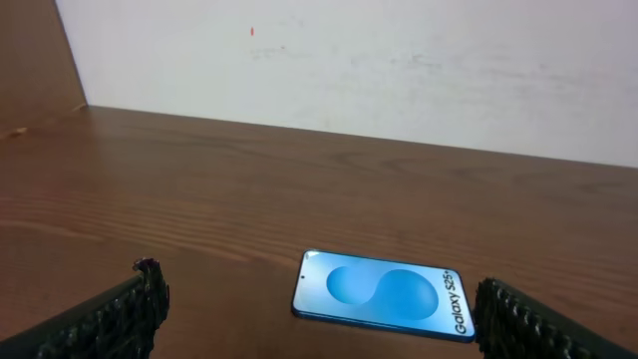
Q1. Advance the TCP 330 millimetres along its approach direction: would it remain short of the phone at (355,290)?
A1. no

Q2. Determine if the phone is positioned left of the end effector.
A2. no

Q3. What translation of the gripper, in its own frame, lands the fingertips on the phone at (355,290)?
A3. 31 millimetres right / 147 millimetres down / 150 millimetres forward

